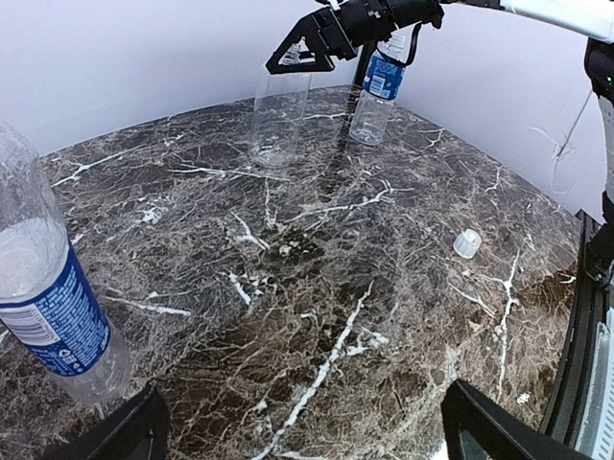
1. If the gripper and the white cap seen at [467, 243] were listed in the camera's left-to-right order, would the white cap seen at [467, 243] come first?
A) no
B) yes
A
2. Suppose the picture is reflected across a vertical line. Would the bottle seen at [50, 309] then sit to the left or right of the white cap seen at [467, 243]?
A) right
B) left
A
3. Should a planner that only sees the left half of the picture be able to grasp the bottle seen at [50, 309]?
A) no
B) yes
B
